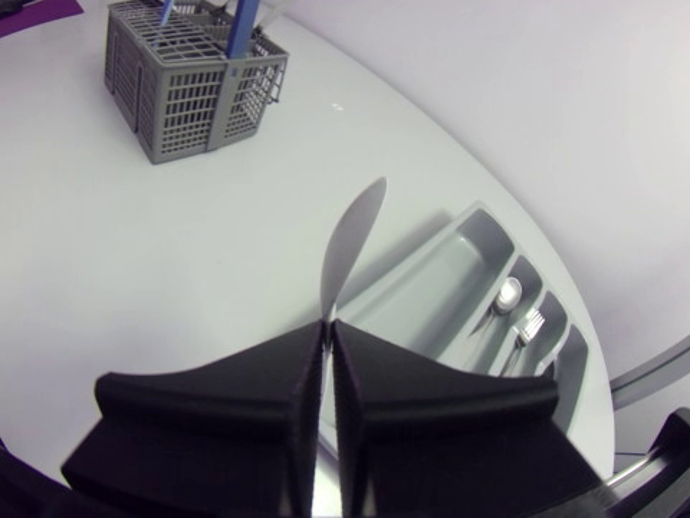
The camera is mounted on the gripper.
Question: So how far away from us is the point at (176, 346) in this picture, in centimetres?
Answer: About 21 cm.

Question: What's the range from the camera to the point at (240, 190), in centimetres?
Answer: About 32 cm.

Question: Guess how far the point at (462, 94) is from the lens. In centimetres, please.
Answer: About 63 cm.

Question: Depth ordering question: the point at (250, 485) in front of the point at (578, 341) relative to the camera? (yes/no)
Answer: Yes.

